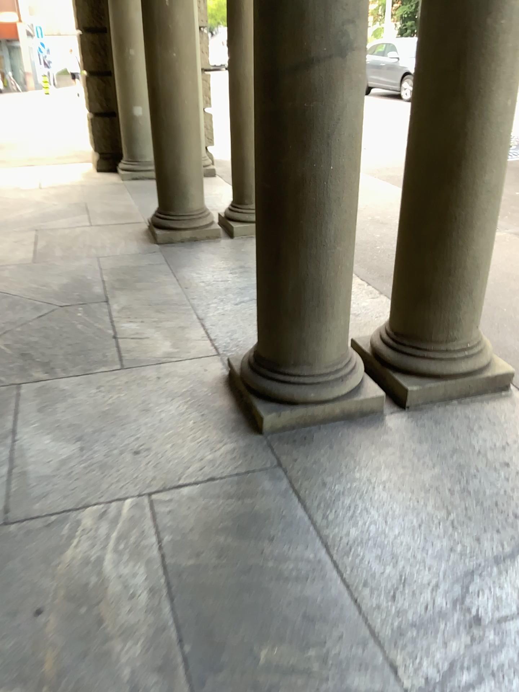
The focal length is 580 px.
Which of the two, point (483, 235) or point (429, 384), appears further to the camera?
point (429, 384)

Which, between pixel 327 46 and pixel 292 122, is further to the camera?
pixel 292 122

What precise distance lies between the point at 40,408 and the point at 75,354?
537 millimetres

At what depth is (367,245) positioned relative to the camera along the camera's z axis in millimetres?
4648

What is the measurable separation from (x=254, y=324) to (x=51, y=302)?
1.41 metres

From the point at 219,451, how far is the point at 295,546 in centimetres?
58

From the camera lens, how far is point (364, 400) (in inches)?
101

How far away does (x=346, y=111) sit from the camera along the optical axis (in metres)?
2.05

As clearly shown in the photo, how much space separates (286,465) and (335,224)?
37.3 inches

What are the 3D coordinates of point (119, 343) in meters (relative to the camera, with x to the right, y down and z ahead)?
(-0.78, 0.03, 3.22)

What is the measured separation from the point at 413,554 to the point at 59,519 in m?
1.19

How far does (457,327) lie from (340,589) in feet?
4.45

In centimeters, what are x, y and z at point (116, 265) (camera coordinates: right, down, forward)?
(-109, -57, 445)

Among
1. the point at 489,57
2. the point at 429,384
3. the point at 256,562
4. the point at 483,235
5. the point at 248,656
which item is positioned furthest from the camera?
the point at 429,384

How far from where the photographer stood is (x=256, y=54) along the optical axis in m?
2.04

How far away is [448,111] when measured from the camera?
7.31 ft

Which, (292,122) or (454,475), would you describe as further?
(454,475)

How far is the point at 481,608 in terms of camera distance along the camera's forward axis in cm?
167

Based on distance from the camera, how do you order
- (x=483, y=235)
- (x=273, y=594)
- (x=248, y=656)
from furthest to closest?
1. (x=483, y=235)
2. (x=273, y=594)
3. (x=248, y=656)

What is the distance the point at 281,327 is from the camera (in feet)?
7.92

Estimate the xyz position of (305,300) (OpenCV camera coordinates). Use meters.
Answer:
(0.19, -0.15, 2.30)

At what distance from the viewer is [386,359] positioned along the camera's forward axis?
2.73 m

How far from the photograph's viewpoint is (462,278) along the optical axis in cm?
251
